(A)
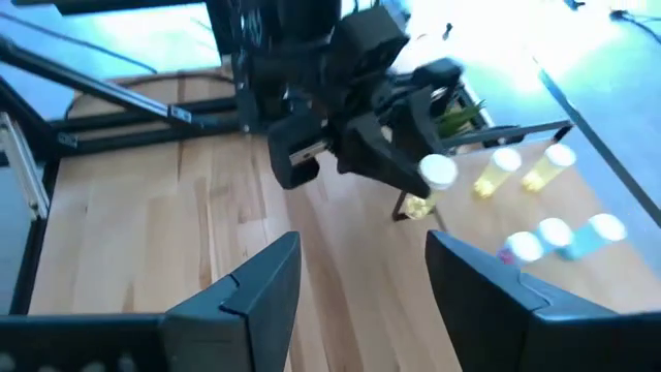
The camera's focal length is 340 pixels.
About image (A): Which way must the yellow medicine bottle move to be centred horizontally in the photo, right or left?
left
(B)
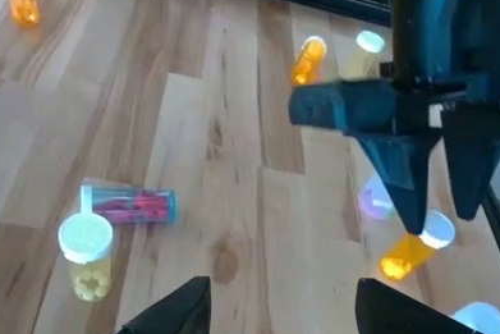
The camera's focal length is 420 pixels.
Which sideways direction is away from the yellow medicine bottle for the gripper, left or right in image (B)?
right
